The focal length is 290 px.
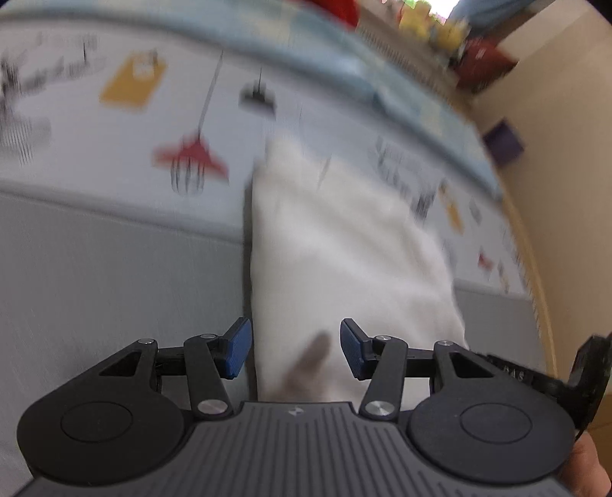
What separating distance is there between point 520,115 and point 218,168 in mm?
1655

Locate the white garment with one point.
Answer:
[344,260]

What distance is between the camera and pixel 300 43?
1.525ft

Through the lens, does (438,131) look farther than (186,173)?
Yes

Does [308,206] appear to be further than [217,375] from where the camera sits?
Yes

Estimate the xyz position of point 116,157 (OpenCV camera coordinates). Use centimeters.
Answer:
(-16.5, -8.9, 21.0)

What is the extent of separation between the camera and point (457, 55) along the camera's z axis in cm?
102.3

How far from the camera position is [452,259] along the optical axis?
0.45 m

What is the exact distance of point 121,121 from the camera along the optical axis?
0.23m

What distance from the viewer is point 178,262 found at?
0.686ft

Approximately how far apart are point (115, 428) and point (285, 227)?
0.17 meters

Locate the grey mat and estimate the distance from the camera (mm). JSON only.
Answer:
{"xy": [115, 287], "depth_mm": 174}

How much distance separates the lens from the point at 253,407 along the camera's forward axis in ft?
0.20

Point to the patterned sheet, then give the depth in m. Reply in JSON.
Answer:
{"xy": [115, 126], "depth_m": 0.220}

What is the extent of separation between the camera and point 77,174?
18.3 cm

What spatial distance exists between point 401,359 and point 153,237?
197mm

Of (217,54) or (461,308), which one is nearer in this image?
(217,54)

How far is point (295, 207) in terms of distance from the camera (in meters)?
0.22

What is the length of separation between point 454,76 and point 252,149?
140.2 cm

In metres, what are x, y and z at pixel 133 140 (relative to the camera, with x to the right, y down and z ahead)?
(-0.159, -0.111, 0.226)
